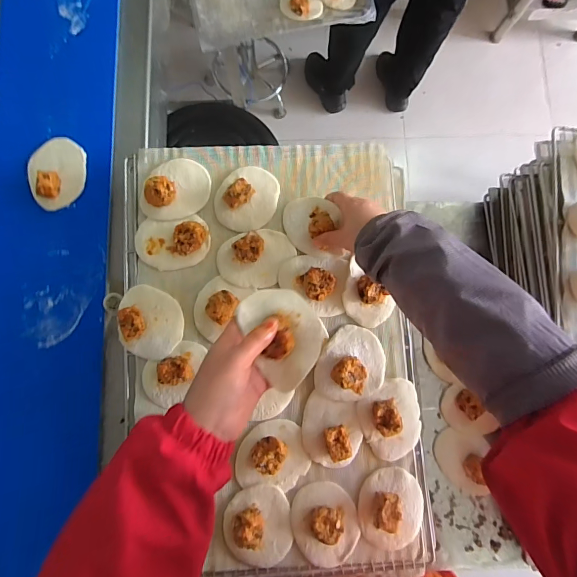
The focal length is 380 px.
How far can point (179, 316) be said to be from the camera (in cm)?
54.2

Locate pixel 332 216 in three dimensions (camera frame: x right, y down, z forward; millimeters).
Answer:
(62, -101, 543)

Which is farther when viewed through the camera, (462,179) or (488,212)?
(462,179)

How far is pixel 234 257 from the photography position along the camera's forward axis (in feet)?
1.81

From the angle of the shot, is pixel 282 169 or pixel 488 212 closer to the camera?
pixel 282 169

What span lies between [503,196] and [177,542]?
0.67m

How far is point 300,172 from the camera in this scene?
586mm

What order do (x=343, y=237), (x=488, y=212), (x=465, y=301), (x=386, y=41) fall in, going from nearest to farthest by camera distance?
1. (x=465, y=301)
2. (x=343, y=237)
3. (x=488, y=212)
4. (x=386, y=41)

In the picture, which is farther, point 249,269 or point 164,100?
point 164,100

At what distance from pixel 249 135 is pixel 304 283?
442mm

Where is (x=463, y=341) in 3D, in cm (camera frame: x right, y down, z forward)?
(17.0, 5.2, 37.5)

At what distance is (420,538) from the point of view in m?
0.52

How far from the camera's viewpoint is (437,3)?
1.12 metres

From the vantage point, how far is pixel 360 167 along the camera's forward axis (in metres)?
0.59

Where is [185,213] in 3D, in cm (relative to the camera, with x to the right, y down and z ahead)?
(-15.1, -10.9, 56.1)

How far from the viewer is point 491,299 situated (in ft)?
1.19

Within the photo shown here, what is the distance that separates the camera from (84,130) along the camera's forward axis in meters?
0.62

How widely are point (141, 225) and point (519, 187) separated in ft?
1.95

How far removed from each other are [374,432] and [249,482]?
0.18m

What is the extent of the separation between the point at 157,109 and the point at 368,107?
1139 millimetres

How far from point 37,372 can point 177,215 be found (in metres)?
0.35

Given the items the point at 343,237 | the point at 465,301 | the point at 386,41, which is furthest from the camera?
the point at 386,41

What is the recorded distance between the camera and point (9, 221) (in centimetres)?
60.4
